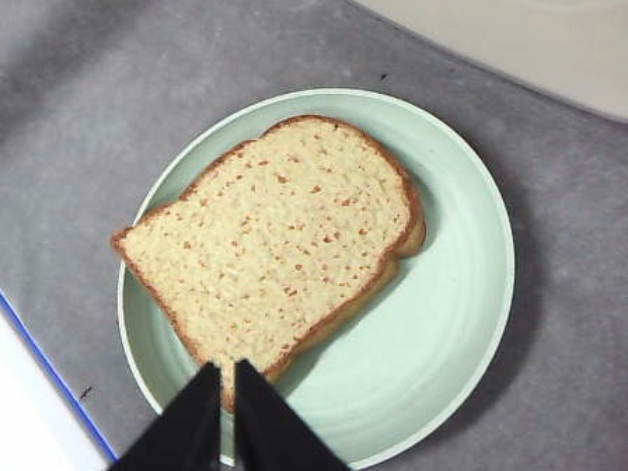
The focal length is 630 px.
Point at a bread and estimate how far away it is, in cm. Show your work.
Position in the image: (295, 226)
Edge pixels: (173, 323), (394, 160)
Size in pixels = sqrt((394 - 173)**2 + (323 - 160)**2) = 275 px
Physical size ~ 13.7 cm
Depth = focal length * physical size / size in pixels = 630 * 13.7 / 275 = 31.4 cm
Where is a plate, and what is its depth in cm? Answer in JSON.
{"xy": [373, 390], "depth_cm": 29.7}
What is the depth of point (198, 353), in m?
0.310
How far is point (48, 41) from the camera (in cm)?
49.9
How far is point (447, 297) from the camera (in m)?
0.300
